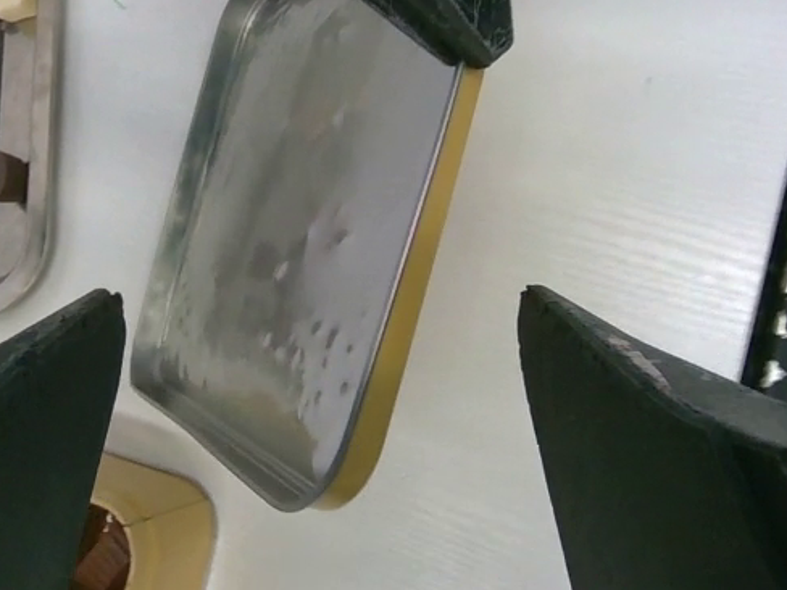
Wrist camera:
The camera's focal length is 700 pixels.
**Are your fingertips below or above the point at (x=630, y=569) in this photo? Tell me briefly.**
In the photo, the fingertips are above the point at (x=630, y=569).

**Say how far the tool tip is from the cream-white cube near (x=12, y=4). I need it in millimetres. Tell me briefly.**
290 mm from the fingertips.

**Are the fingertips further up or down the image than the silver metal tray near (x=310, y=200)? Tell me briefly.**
In the image, the fingertips appear further down.

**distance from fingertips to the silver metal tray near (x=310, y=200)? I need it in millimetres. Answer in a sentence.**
That's about 63 mm.

